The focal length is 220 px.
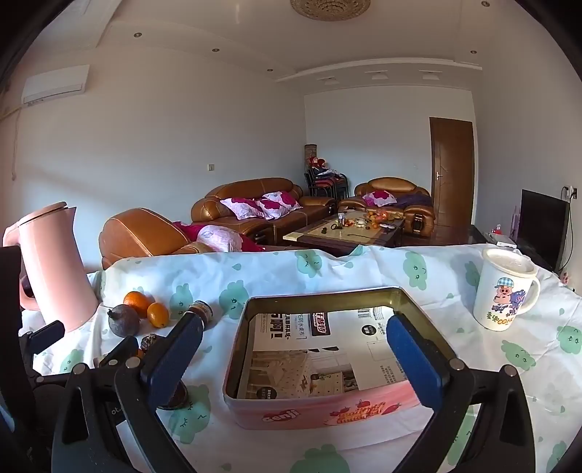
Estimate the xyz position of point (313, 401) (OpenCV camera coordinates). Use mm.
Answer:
(14, 106, 131)

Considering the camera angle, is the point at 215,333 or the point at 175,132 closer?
the point at 215,333

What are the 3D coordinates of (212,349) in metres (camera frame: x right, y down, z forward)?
(-0.097, 0.118, 0.237)

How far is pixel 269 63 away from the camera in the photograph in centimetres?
265.6

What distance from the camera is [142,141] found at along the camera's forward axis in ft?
5.938

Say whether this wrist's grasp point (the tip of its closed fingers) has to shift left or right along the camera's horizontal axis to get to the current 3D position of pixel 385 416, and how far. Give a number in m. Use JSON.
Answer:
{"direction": "right", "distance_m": 0.080}

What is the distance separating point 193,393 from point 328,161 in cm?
477.0

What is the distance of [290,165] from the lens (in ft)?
13.625

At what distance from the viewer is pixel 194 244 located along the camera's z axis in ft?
3.911

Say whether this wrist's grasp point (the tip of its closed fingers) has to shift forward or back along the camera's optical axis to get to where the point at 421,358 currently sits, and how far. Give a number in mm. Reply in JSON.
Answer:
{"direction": "back", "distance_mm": 58}

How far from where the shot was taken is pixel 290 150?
4069 mm

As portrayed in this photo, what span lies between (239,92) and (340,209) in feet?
8.248

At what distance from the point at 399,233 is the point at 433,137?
111.05 inches

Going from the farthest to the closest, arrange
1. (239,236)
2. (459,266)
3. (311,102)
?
(311,102), (239,236), (459,266)

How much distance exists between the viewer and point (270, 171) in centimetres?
368.3

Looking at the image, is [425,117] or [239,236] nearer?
[239,236]

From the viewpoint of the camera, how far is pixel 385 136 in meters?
3.671

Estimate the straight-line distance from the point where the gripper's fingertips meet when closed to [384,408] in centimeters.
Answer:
12.2

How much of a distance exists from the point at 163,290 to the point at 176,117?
2706mm

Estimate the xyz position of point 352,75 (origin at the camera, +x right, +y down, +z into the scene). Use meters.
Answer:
(1.067, -3.180, 3.033)

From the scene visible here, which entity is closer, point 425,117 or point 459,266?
point 459,266

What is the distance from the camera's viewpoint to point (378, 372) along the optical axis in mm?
194

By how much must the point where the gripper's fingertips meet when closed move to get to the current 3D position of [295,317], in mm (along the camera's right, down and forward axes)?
(2, 53, 159)

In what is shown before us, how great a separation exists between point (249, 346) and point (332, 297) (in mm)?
122

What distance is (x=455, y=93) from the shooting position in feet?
8.537

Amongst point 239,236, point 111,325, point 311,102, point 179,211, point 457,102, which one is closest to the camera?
point 111,325

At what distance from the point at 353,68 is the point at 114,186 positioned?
12.814 ft
